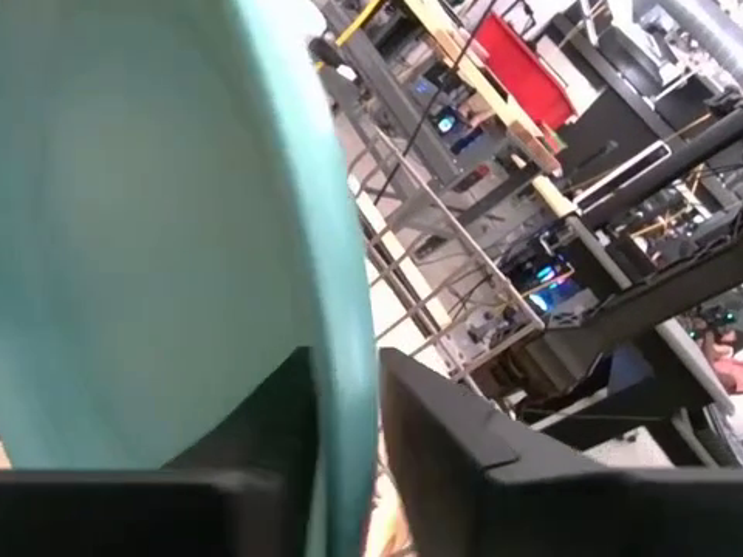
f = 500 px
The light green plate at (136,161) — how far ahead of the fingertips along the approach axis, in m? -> 0.042m.
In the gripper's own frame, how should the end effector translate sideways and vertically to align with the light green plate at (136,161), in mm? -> Left by 55mm, up by 40mm.
